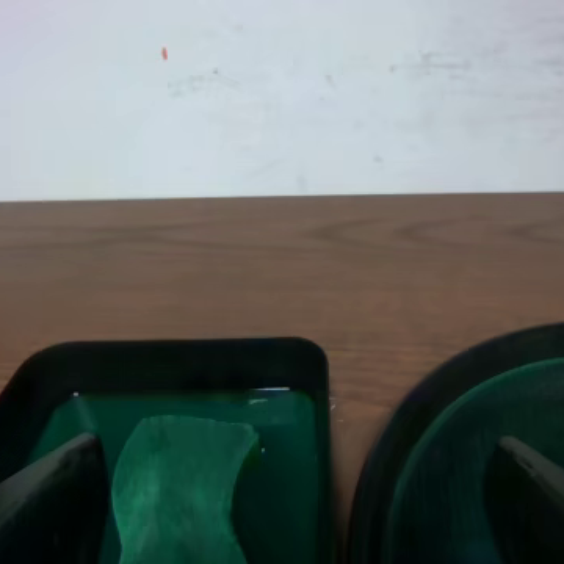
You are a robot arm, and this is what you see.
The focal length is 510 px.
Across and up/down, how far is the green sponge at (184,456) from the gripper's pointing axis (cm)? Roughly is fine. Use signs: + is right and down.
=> [-6, 12]
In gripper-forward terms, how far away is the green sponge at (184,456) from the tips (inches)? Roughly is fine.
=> 5
